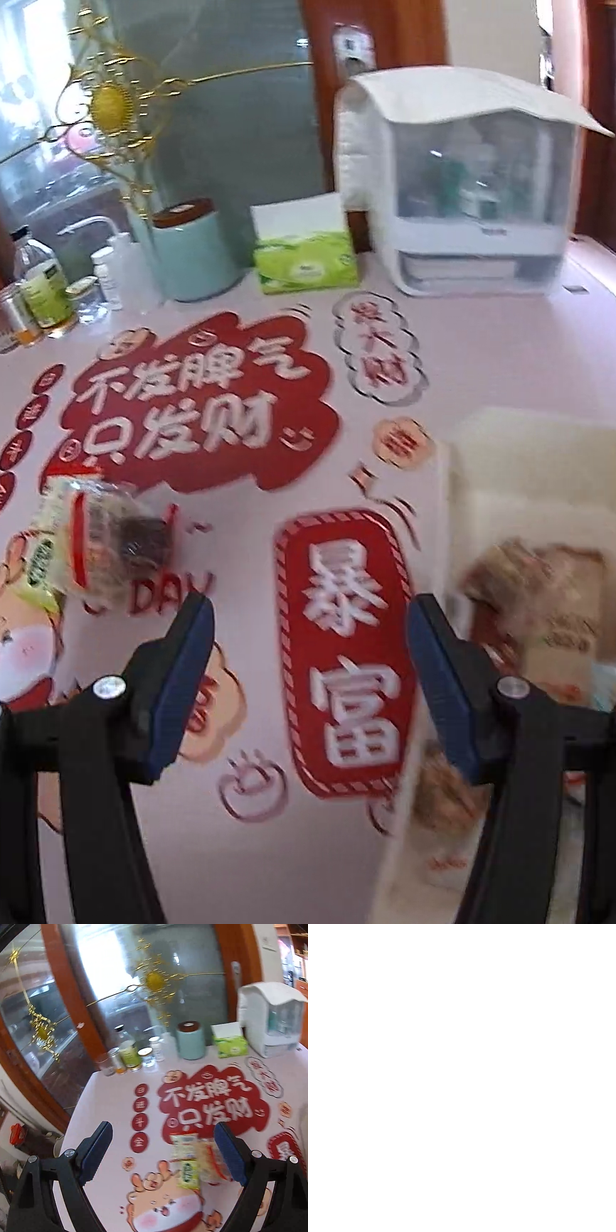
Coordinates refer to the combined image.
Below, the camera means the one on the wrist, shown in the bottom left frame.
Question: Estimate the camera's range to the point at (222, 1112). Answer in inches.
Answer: It's about 14.0 in away.

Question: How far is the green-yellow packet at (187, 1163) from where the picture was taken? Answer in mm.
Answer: I'd estimate 268 mm.

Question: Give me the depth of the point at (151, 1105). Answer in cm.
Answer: The depth is 45.0 cm.

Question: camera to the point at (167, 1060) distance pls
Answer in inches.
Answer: Roughly 23.1 in.

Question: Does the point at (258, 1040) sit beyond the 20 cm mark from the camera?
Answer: Yes.

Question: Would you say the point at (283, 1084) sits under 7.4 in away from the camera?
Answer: No.

